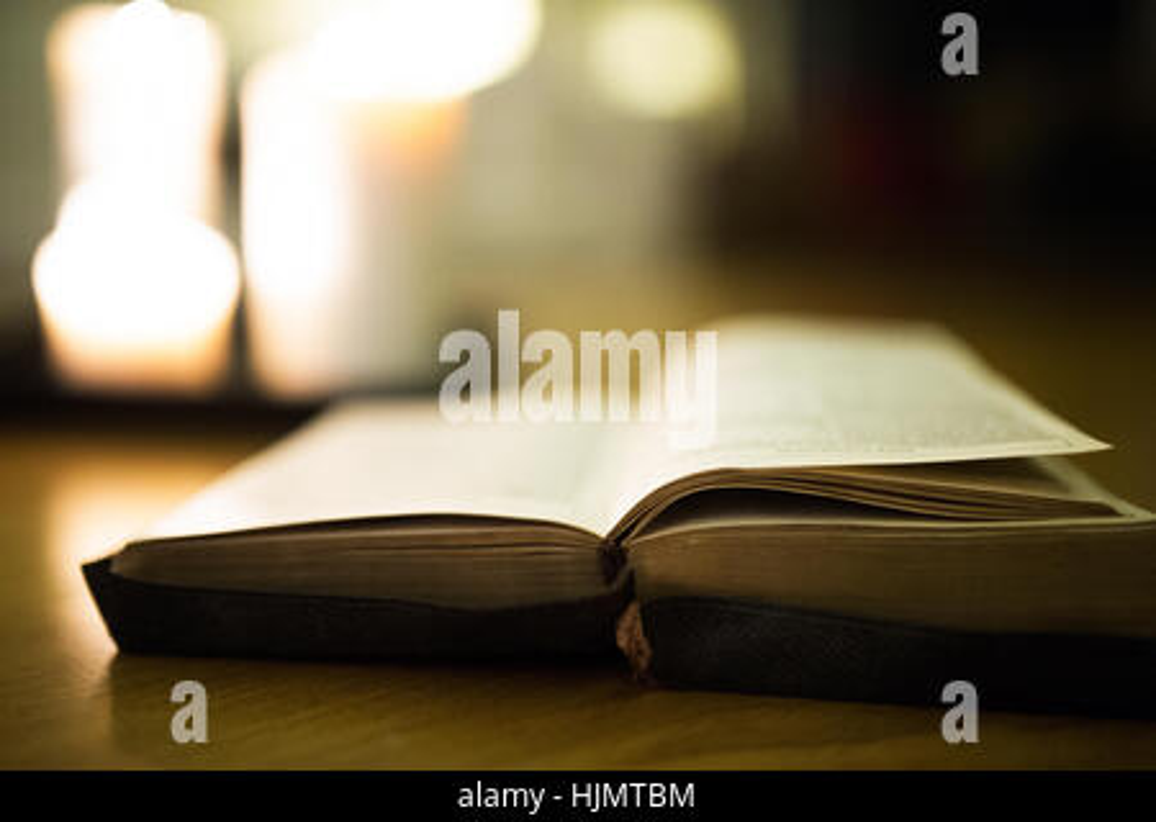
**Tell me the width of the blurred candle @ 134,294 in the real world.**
78 millimetres.

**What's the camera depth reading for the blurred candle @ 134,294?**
702 millimetres.

